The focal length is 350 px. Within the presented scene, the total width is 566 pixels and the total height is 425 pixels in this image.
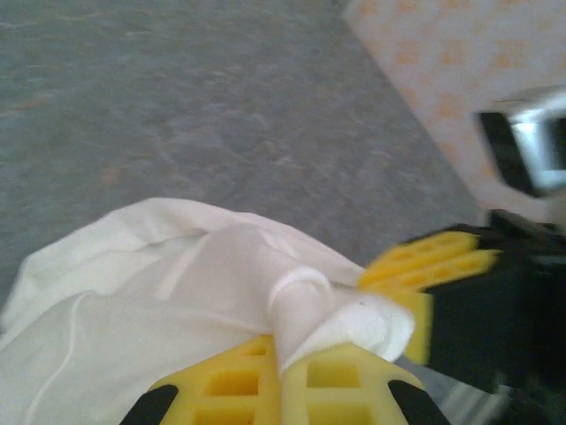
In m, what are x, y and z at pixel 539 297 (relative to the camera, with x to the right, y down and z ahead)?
(0.107, 0.034, 0.140)

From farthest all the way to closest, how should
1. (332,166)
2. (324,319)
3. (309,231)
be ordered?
(332,166), (309,231), (324,319)

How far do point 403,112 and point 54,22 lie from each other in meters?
0.547

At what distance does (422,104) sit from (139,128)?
1.859ft

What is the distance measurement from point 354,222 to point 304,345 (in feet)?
1.271

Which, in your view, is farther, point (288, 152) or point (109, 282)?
point (288, 152)

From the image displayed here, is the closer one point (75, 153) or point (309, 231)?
point (75, 153)

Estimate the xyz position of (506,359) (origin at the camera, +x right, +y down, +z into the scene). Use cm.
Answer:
(9.6, 6.1, 14.5)

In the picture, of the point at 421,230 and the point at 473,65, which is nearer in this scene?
the point at 421,230

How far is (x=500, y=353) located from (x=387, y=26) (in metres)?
0.733

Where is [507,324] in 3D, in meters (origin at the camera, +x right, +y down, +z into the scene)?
(0.093, 0.045, 0.140)

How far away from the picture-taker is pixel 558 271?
0.442 ft

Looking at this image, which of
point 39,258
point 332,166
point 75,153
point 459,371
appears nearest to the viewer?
point 459,371

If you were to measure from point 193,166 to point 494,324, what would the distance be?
12.20 inches

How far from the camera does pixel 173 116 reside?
1.293 feet

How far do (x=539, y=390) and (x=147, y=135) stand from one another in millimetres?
368

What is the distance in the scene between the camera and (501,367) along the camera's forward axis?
14.5cm

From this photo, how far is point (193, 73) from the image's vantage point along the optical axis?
441 mm

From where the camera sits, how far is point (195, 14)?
1.636 ft

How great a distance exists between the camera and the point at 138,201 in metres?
0.328

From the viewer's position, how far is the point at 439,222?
0.529 meters

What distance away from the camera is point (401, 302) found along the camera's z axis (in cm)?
14.9

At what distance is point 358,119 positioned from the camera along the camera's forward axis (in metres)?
0.561
